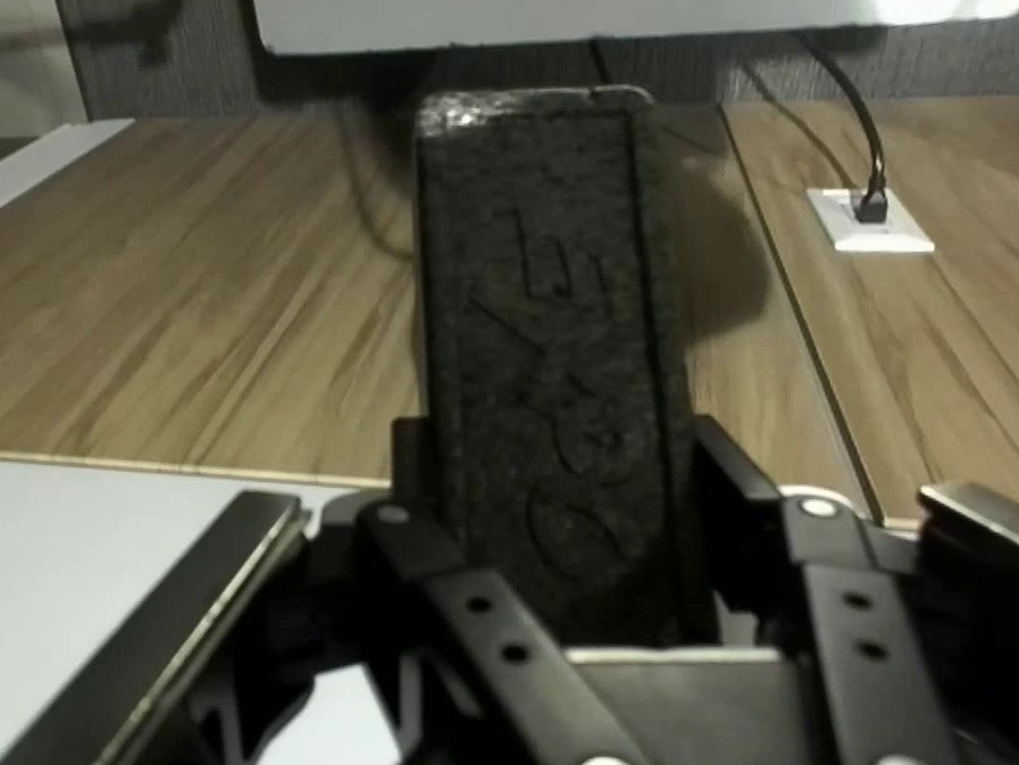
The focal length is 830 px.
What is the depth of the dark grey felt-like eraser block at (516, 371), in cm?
14.8
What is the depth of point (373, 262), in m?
0.843
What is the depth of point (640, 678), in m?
0.094
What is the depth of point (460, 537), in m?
0.141
